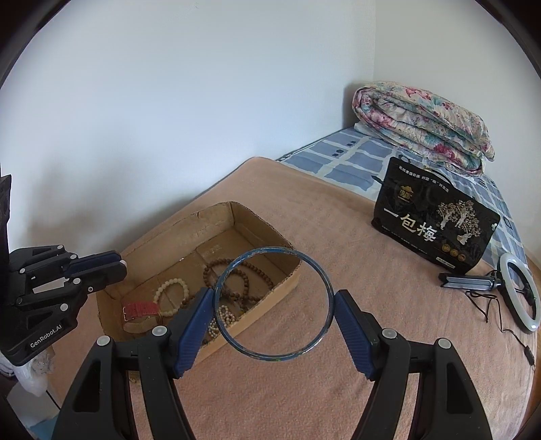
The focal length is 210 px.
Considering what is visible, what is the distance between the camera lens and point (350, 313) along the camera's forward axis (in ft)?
0.29

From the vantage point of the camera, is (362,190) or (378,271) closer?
(378,271)

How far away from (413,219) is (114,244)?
56.4cm

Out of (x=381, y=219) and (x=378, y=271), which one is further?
(x=381, y=219)

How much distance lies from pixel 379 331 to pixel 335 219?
34.0 centimetres

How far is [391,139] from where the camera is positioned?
775 millimetres

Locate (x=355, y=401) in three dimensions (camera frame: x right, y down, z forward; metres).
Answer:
(0.099, 0.195, 0.173)

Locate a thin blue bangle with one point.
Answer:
(318, 267)

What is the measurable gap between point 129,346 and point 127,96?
366 mm

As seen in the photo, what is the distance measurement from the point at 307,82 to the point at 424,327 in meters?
0.74

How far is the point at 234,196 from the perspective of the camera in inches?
17.63

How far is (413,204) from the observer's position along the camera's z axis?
297 millimetres

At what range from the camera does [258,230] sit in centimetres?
31.3

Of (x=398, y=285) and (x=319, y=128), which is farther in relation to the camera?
(x=319, y=128)

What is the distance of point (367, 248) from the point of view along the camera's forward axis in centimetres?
34.2

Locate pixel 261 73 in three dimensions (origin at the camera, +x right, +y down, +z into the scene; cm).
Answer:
(-2.6, -40.9, 40.7)

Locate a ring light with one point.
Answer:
(520, 294)

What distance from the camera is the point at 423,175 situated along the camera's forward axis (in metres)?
0.26

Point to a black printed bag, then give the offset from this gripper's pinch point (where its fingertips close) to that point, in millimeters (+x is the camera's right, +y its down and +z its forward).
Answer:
[433,227], offset (279, -52, 153)

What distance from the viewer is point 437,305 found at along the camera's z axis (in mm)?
251
